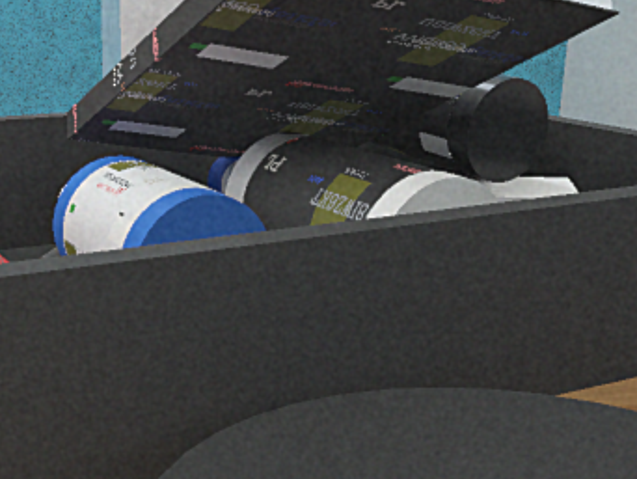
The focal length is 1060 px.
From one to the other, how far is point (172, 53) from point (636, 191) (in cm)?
19.3

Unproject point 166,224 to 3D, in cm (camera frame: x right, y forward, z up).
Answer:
(-6.1, 42.4, 0.6)

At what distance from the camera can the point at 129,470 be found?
1.054 ft

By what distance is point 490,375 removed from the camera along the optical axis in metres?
0.396

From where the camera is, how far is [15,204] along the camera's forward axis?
0.577m

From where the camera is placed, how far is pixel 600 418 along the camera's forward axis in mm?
346

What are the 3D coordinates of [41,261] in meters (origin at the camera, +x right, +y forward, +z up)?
(-0.080, 0.301, -0.006)

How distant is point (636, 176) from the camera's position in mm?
559

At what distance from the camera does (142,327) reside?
31.2cm

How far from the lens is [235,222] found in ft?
1.447

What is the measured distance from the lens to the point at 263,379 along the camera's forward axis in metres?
0.341
